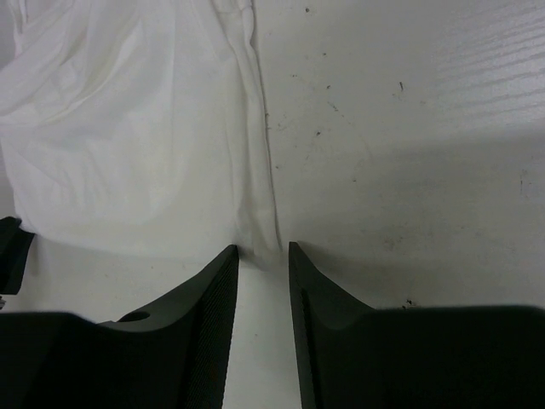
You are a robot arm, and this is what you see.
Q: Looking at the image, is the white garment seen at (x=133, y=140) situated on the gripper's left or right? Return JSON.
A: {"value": "left"}
